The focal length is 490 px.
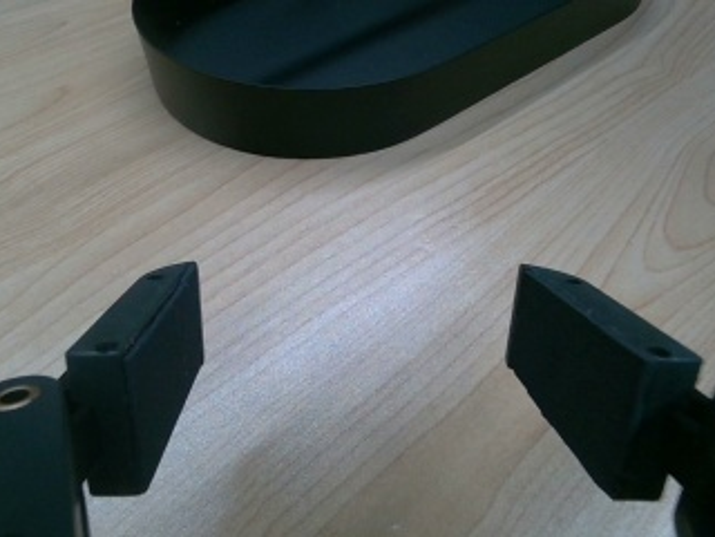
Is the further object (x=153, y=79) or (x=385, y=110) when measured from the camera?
(x=153, y=79)

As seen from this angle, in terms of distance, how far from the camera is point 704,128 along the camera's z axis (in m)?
0.21

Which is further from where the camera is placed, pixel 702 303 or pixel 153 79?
pixel 153 79

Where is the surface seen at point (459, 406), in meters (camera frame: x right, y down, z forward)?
(0.027, 0.037, 0.132)

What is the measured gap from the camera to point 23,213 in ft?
0.54

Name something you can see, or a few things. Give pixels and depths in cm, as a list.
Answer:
- tray (329,101): 16.9 cm

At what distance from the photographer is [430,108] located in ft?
0.63

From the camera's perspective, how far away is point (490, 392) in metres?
0.14

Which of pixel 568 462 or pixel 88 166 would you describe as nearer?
pixel 568 462

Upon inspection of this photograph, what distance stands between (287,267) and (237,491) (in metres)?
0.07

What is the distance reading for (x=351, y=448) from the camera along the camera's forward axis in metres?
0.12

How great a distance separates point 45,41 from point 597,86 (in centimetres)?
26.8

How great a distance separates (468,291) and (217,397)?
0.08 meters

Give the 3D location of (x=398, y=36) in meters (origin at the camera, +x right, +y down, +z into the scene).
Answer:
(0.020, -0.114, 0.241)

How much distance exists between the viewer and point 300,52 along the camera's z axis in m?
0.23

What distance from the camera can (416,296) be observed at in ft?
0.50

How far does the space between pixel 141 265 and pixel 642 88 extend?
0.737 feet

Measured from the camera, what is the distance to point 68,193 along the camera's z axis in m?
0.17
